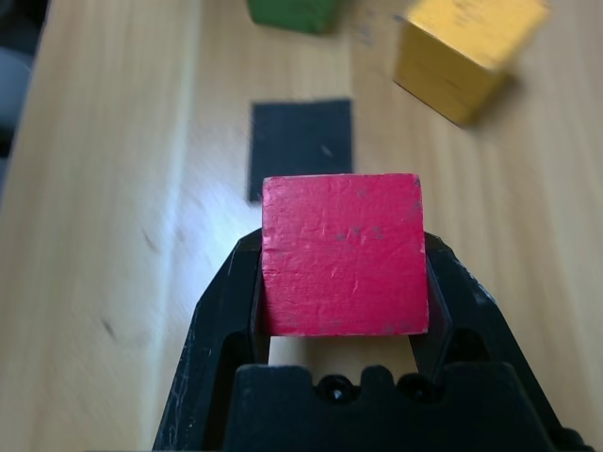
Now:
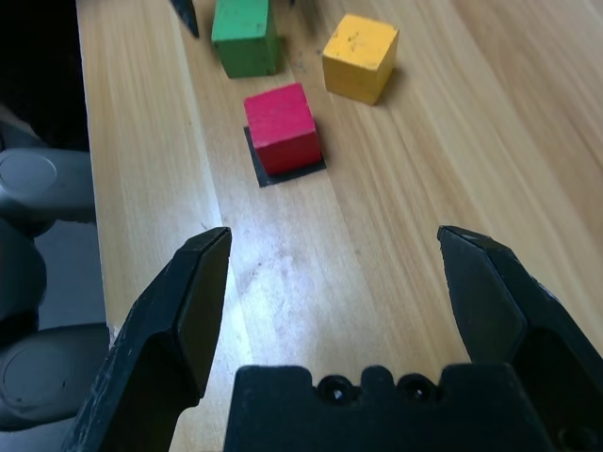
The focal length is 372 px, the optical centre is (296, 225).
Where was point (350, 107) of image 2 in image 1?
[421, 118]
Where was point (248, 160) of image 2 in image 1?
[240, 154]
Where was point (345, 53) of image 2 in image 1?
[444, 27]
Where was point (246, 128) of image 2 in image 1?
[254, 106]
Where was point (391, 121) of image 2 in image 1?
[479, 158]
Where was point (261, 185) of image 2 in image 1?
[248, 198]
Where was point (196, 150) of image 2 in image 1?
[173, 117]
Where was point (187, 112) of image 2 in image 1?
[179, 57]
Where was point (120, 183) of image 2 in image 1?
[55, 135]
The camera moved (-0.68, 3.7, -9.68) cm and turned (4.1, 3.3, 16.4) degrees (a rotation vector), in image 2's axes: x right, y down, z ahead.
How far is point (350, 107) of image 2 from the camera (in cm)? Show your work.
Match in image 1: (421, 118)
Lens distortion: small
Without the rotation = (421, 118) rotated by (-4.1, -3.3, -16.4) degrees = (365, 121)
Disparity in x = 365 − 350 = 15 px
Pixels from centre = 365 − 296 = 69 px
Depth = (focal length × move right − pixels from centre × move ahead) ÷ disparity = (372 × (-0.68) − 69 × (-9.68)) ÷ 15 = (-252.96 − (-667.92)) ÷ 15 = 414.96 ÷ 15 = 27.7 cm
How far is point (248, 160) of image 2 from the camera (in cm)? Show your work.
Match in image 1: (240, 154)
Lens distortion: small
Without the rotation = (240, 154) rotated by (-4.1, -3.3, -16.4) degrees = (205, 202)
Disparity in x = 205 − 248 = -43 px
Pixels from centre = 205 − 296 = -91 px
Depth = (focal length × move right − pixels from centre × move ahead) ÷ disparity = (372 × (-0.68) − (-91) × (-9.68)) ÷ (-43) = (-252.96 − 880.88) ÷ (-43) = -1133.84 ÷ (-43) = 26.4 cm
